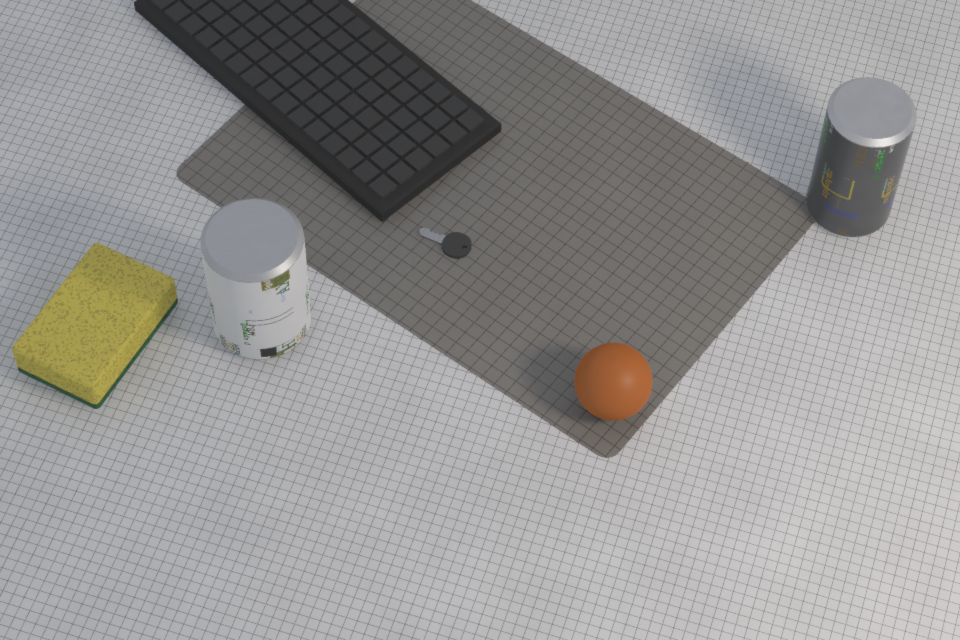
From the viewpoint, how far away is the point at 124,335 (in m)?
1.619

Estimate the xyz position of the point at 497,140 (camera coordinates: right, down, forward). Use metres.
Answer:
(0.014, -0.143, 1.763)

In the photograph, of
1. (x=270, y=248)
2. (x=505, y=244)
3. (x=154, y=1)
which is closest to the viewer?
(x=270, y=248)

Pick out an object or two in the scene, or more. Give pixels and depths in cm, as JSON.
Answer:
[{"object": "sponge", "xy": [95, 325], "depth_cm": 162.4}, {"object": "ball", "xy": [613, 381], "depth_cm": 157.8}]

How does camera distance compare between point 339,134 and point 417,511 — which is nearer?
point 417,511

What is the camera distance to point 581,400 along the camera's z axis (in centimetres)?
159.8

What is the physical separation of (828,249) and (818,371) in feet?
0.371

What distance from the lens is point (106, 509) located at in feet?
5.167

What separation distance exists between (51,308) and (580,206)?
16.34 inches

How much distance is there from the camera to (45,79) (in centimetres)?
179.2

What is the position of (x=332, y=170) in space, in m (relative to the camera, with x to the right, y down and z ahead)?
(-0.116, -0.117, 1.728)

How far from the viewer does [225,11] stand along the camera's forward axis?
71.49 inches

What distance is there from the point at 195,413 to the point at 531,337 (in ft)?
0.843

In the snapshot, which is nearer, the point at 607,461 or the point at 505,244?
the point at 607,461

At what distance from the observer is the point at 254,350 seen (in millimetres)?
1631

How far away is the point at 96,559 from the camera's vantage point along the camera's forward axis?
5.095 ft

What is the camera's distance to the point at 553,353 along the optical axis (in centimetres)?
165.2

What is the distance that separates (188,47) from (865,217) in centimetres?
56.2
